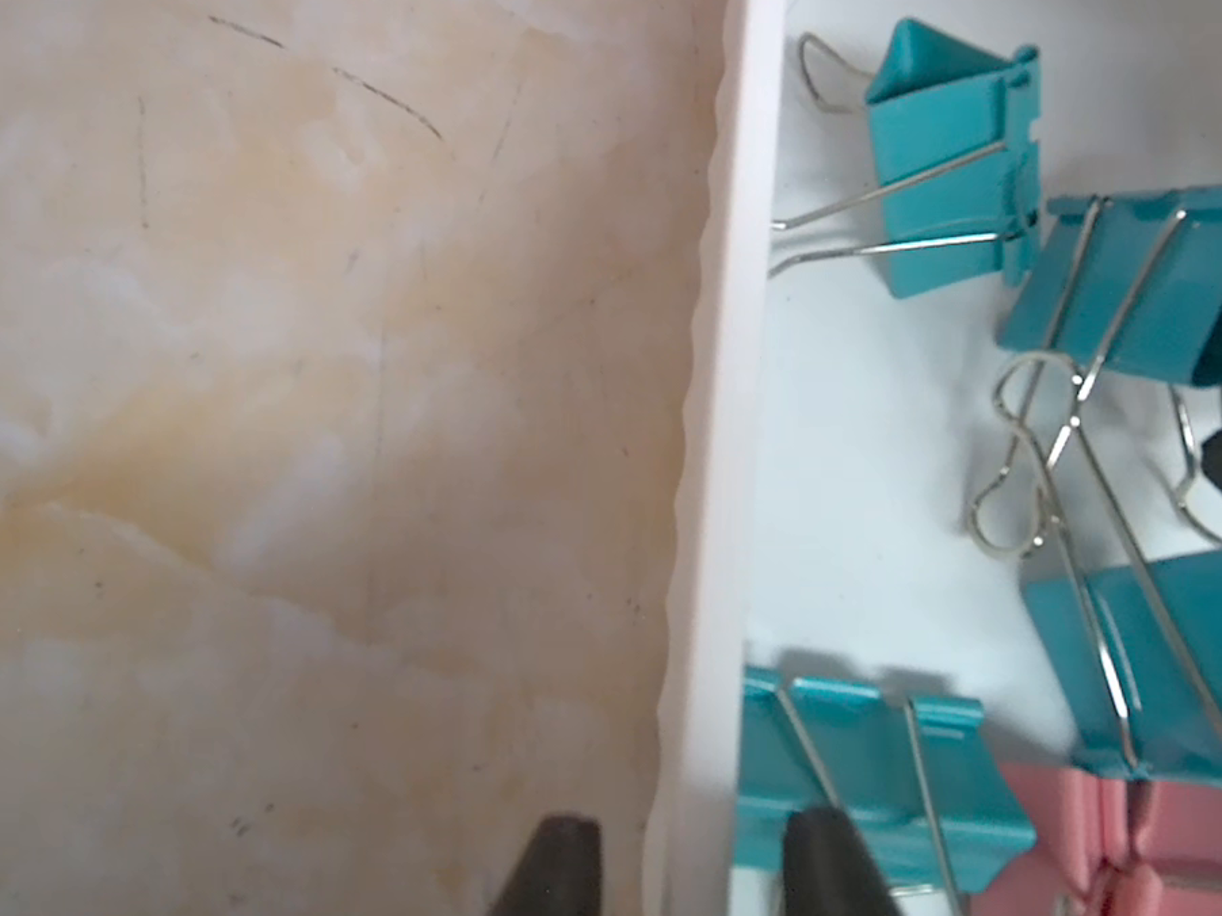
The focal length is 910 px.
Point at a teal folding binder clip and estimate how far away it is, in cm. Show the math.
Position in the image: (1161, 271)
Edge pixels: (1154, 195), (1154, 378)
Apparent size = 378 - 195 = 183 px
Actual size ~ 3.0 cm
Depth = focal length * actual size / apparent size = 910 * 3.0 / 183 = 14.9 cm
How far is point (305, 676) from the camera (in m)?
0.141
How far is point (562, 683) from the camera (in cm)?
15.0
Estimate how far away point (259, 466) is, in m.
0.149
